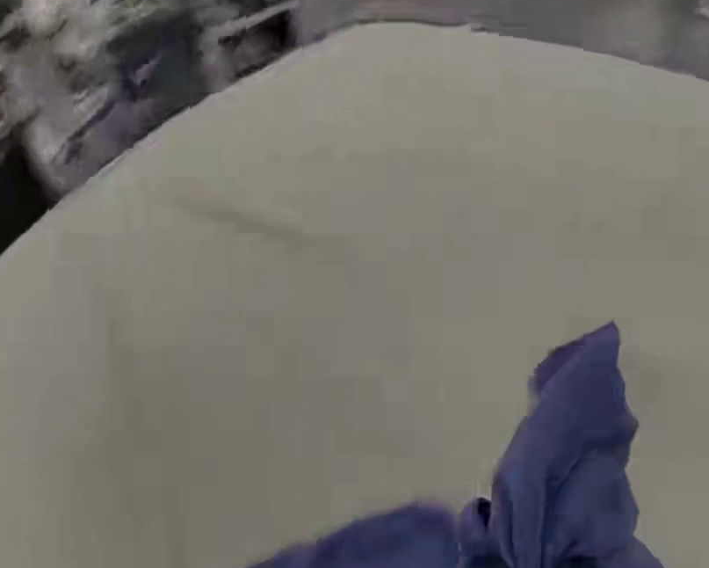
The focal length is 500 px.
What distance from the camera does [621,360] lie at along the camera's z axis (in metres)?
0.368

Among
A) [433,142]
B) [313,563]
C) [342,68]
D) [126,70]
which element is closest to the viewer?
[313,563]

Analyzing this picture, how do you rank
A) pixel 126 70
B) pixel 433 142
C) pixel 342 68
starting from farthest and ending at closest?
pixel 126 70, pixel 342 68, pixel 433 142

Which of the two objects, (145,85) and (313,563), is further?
(145,85)

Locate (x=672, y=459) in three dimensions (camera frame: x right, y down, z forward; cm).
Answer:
(22.8, 12.9, 29.6)

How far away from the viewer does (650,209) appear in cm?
50.6

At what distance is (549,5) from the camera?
10.363 ft

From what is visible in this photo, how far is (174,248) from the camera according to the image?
24.04 inches

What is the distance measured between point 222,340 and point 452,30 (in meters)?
0.976

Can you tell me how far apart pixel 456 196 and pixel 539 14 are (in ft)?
10.381

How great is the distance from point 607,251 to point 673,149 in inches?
11.24

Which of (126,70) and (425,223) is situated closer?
(425,223)

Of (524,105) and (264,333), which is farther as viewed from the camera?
(524,105)

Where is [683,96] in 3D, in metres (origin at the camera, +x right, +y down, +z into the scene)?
(0.568, -0.371, 0.738)

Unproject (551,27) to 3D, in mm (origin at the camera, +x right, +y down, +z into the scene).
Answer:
(1102, -1654, 2737)

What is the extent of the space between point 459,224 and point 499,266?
0.265 feet

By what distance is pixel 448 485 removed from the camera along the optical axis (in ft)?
1.080

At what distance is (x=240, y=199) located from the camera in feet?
2.159

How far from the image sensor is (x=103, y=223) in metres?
0.709

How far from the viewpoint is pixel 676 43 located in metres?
2.475

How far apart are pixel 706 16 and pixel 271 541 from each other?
4.363 meters

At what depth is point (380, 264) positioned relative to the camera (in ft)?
1.673

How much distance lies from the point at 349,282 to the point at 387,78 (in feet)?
1.819
